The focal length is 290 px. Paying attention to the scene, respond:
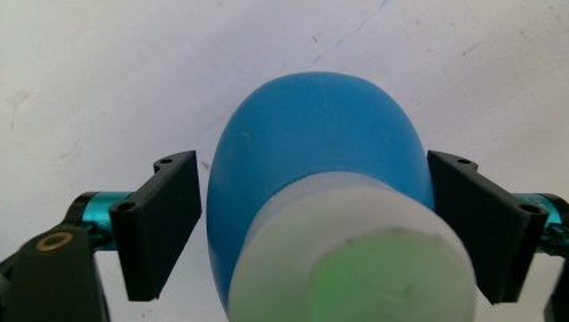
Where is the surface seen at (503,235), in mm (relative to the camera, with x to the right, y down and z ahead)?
(56, 19, 74)

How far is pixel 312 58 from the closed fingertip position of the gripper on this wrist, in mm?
123

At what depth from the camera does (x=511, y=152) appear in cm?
22.3

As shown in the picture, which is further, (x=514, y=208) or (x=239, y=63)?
(x=239, y=63)

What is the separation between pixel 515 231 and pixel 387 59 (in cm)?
16.9

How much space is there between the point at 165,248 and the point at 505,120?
0.820 feet

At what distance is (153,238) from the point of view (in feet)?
0.257

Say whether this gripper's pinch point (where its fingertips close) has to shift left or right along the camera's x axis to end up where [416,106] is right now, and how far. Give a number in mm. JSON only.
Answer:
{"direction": "right", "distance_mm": 88}

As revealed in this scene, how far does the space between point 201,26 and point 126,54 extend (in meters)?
0.057

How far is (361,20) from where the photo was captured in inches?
8.15

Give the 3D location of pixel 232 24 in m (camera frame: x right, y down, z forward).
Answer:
(-0.036, -0.096, 0.203)

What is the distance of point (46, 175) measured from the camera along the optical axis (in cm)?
21.6

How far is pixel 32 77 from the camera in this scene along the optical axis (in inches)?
8.08

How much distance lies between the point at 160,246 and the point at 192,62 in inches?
6.26

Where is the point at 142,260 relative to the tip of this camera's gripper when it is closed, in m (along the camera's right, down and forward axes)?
(-0.046, 0.024, -0.037)

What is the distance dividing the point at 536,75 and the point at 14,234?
16.32 inches

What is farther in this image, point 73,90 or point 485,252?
point 73,90

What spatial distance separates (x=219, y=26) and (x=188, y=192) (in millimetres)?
141

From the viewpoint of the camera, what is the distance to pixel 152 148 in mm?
214

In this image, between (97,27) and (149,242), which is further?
(97,27)

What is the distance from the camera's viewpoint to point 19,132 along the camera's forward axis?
21.1 centimetres

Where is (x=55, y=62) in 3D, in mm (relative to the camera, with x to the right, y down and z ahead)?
(-162, -70, 204)

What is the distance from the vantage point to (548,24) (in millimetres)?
212

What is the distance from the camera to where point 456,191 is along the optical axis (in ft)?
0.299

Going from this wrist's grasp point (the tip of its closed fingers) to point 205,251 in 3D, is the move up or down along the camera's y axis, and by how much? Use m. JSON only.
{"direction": "down", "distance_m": 0.069}
